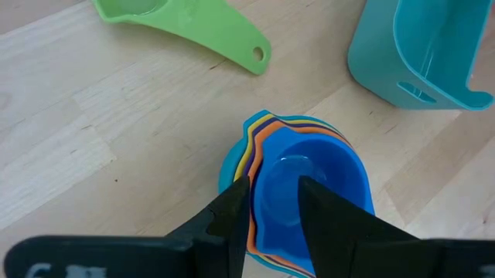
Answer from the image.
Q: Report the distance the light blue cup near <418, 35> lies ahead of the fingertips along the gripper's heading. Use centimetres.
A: 17.1 centimetres
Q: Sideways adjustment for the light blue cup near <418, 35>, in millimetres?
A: Right: 157 millimetres
